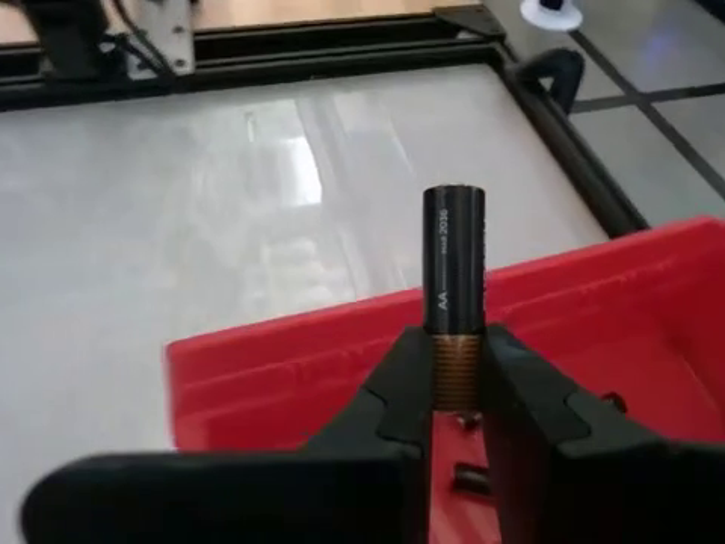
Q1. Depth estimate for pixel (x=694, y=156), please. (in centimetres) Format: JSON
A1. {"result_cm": 164}

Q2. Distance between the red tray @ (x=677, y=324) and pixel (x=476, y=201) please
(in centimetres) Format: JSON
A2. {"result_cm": 24}

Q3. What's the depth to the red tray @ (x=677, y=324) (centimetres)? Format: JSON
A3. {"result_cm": 28}

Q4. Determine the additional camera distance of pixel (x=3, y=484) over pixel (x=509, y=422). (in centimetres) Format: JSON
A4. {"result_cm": 18}

